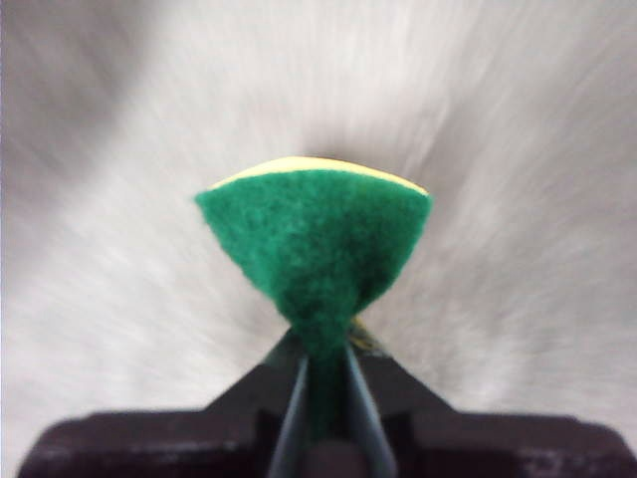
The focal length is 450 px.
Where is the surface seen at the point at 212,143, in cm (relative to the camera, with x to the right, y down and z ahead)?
(-4.4, -3.6, 17.4)

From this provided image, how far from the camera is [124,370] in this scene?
0.174 metres

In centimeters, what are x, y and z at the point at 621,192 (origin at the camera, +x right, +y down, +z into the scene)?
(10.6, -1.6, 16.2)

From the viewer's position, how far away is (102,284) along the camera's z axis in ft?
0.576

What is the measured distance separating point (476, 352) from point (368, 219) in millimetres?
85

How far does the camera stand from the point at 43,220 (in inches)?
7.01

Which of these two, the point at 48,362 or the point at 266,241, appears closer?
the point at 266,241

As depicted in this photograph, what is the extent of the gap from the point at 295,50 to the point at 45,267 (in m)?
0.129

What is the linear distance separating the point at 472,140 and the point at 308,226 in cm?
9.0

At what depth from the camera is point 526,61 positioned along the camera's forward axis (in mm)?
165

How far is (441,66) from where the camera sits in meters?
0.167

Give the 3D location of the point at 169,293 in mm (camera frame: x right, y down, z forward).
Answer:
(-60, 21, 173)

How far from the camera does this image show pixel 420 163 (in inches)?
6.54

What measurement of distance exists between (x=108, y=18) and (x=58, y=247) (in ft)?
0.303

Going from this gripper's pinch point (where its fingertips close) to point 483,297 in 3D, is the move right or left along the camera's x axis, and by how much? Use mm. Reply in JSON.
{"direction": "right", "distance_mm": 57}

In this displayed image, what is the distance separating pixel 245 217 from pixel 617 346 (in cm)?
14.1

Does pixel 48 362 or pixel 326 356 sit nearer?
pixel 326 356

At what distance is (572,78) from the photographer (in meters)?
0.164

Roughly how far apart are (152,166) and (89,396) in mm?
93

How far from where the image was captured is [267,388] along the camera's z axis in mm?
88

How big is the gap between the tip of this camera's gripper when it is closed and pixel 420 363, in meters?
0.050

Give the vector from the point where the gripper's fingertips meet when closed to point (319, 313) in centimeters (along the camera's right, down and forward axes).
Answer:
(-0.1, -0.8, -3.0)

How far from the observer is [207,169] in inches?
6.84

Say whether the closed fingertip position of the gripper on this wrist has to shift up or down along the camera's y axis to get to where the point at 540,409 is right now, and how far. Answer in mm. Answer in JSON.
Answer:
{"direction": "down", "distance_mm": 36}

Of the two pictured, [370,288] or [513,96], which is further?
[513,96]
